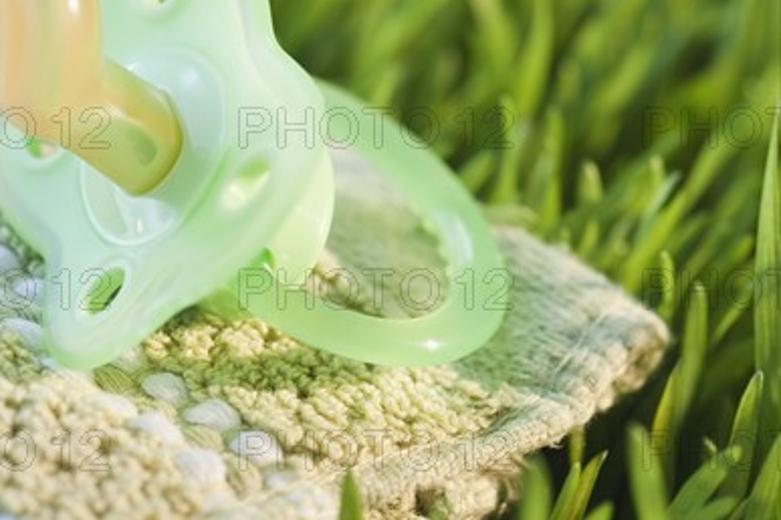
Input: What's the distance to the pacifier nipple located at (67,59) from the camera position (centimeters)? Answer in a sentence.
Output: The camera is 18.7 cm from the pacifier nipple located at (67,59).
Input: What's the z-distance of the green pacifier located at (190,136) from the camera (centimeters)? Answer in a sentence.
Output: The depth is 20.0 cm.
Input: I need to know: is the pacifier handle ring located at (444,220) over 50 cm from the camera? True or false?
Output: False.
